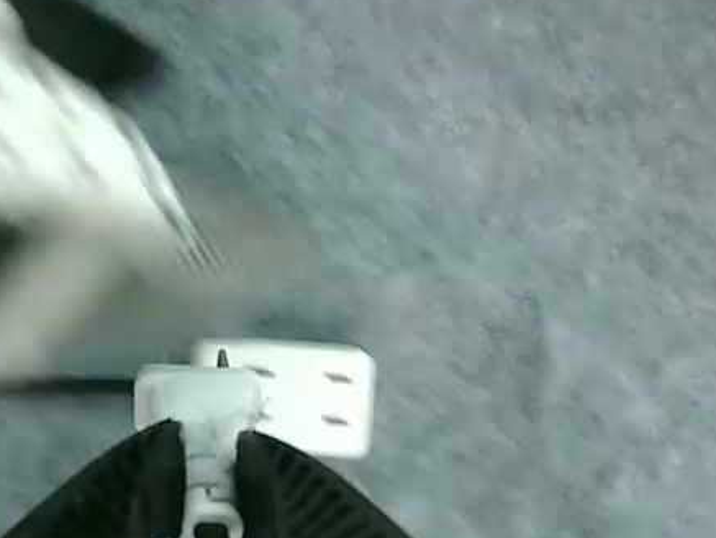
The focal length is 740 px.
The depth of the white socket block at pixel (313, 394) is 20.5 cm.
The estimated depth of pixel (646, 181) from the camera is 27.2 cm.
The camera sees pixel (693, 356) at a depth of 25.2 cm.
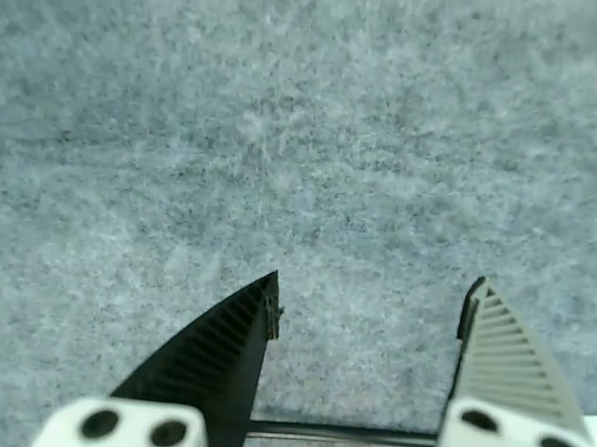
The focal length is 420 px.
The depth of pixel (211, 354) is 9.6 cm.
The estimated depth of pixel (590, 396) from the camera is 14.2 cm.
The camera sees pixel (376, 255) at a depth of 12.7 cm.
